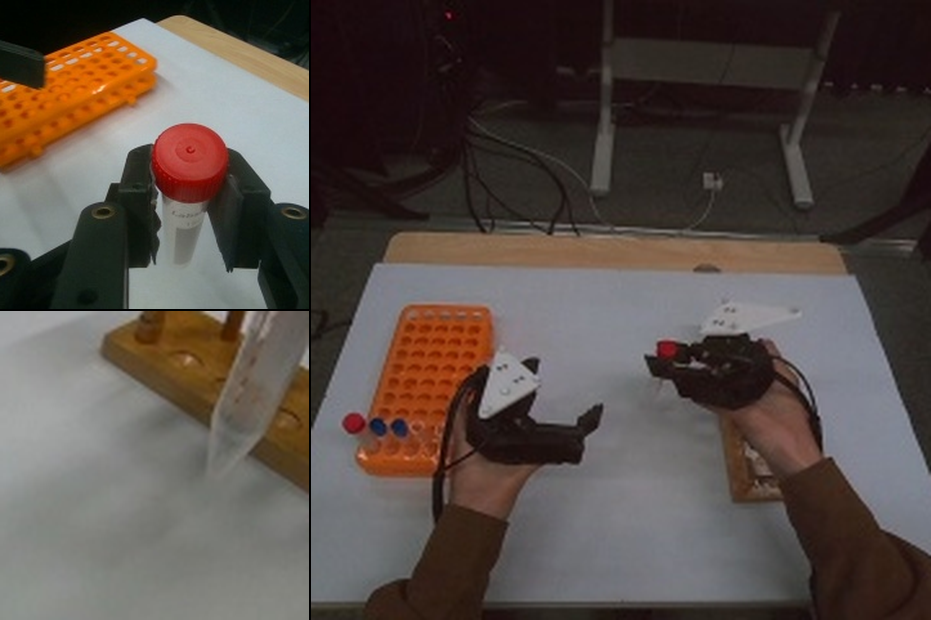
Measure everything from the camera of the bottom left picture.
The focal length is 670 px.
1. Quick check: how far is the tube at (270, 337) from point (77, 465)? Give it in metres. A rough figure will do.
0.15
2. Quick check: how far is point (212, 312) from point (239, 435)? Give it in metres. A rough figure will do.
0.25
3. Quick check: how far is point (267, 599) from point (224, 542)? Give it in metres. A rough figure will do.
0.03
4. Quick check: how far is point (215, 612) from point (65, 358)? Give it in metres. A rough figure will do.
0.17
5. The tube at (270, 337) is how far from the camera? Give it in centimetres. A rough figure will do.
17
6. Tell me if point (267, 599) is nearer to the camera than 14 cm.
no
